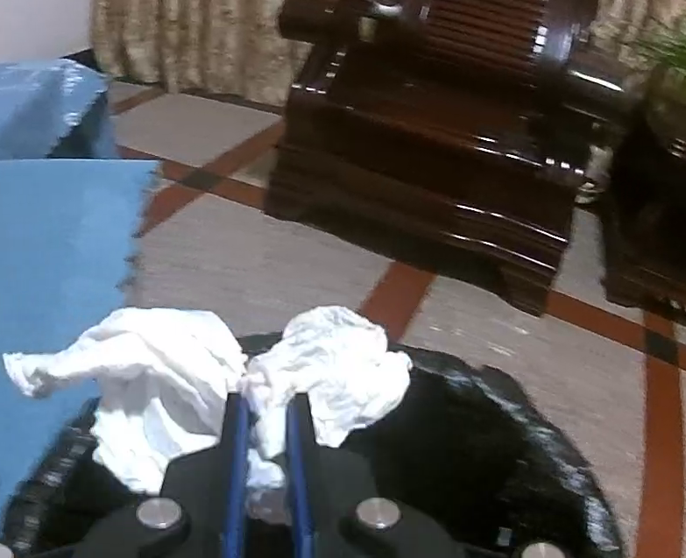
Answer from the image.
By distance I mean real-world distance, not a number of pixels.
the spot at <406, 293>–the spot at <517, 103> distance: 0.8 m
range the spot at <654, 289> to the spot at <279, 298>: 1.0 m
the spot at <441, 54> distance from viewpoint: 1.6 m
